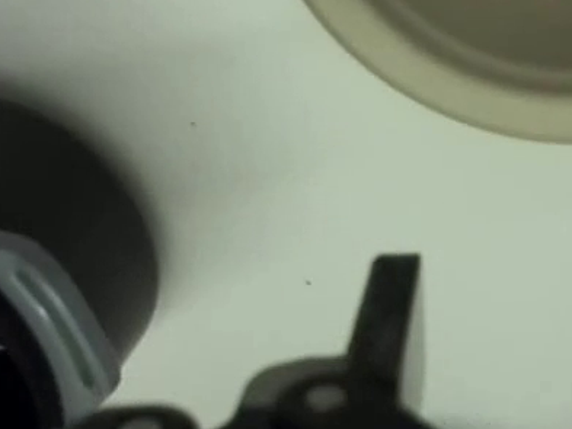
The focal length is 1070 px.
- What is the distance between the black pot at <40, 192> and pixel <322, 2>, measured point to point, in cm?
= 10.1
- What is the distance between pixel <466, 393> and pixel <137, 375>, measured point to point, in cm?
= 12.0
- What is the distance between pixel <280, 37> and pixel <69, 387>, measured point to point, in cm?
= 11.3
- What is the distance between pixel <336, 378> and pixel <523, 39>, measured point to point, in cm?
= 17.8
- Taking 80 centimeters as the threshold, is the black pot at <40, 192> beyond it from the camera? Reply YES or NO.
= NO
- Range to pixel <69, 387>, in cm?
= 29.9
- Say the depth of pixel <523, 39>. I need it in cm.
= 27.8
